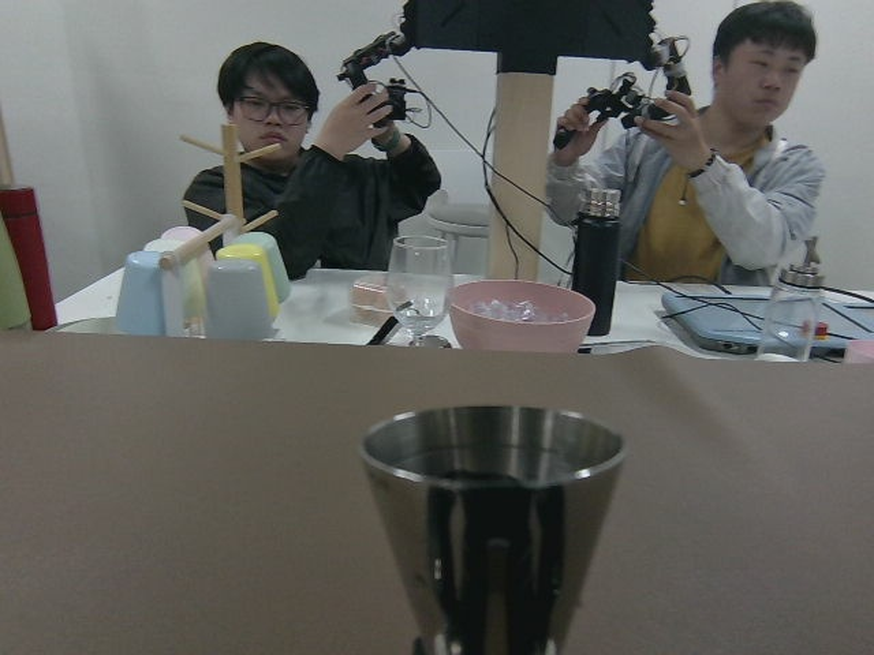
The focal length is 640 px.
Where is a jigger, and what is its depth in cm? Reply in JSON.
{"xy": [493, 494], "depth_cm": 9.4}
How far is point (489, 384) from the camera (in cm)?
57.4
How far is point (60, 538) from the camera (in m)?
0.35
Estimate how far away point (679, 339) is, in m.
1.02
